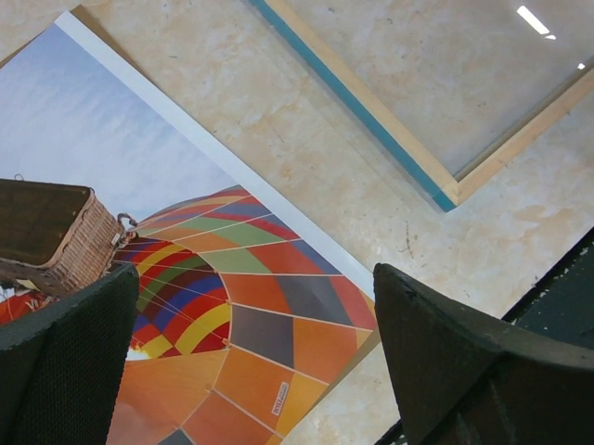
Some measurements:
claw tip to the balloon located at (265, 269) distance - 7.0in.
